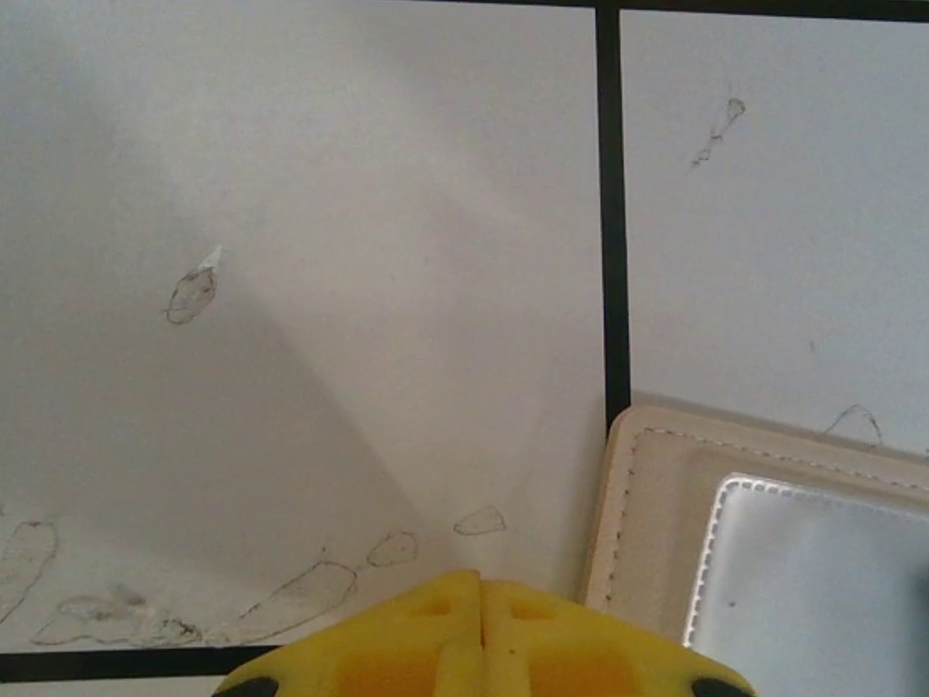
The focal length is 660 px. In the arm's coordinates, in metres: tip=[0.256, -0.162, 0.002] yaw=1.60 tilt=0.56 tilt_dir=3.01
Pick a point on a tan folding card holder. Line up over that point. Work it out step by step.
Tan folding card holder: pixel (672, 456)
Going straight down, the gripper lands at: (477, 609)
Gap right in the image ≈ 0.029 m
Gap up in the image ≈ 0.021 m
Image right, in the arm's axes = (cos(yaw), sin(yaw)) = (cos(1.60), sin(1.60)) = (-0.029, 1.000)
Image up, in the arm's axes = (-sin(yaw), cos(yaw)) = (-1.000, -0.029)
Move = gap right × image right + gap up × image up = 0.029 × (-0.029, 1.000) + 0.021 × (-1.000, -0.029) = (-0.022, 0.028) m
Goal = tip + move = (0.256, -0.162) + (-0.022, 0.028) = (0.234, -0.134) m
Distance to move = √((-0.022)² + 0.028²) = 0.036 m
Lined up before moving (within 0.02 m)? 0.036 ≥ 0.02, so no
